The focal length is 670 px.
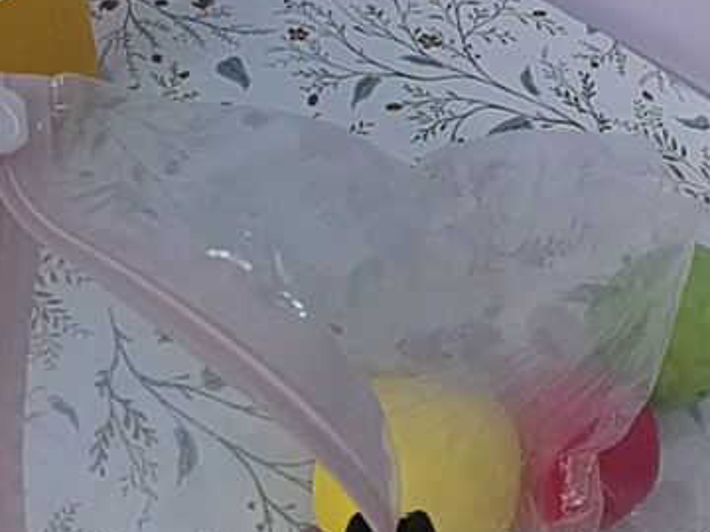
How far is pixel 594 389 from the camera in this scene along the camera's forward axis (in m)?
0.276

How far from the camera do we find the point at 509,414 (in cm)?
25.5

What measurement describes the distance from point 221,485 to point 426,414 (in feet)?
0.362

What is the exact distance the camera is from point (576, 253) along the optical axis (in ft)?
1.128

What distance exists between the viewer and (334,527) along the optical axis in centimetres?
25.9

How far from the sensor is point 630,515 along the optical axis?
0.283m

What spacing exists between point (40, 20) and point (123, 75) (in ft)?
0.342

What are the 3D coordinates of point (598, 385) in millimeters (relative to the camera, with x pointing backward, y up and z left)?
(-277, -53, -105)

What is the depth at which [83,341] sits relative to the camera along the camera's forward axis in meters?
0.322

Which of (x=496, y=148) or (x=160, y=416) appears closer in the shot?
(x=160, y=416)

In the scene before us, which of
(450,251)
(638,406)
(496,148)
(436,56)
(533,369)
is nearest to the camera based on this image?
(638,406)

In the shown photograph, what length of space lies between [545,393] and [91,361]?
0.215 metres

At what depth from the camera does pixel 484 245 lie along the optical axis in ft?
1.141

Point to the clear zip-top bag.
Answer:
(340, 215)

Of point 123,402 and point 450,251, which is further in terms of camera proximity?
point 450,251

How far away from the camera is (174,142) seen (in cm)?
38.2

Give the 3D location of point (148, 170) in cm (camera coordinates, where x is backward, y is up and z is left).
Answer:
(-37.4, 5.4, 12.0)

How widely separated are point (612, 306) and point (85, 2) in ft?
1.068
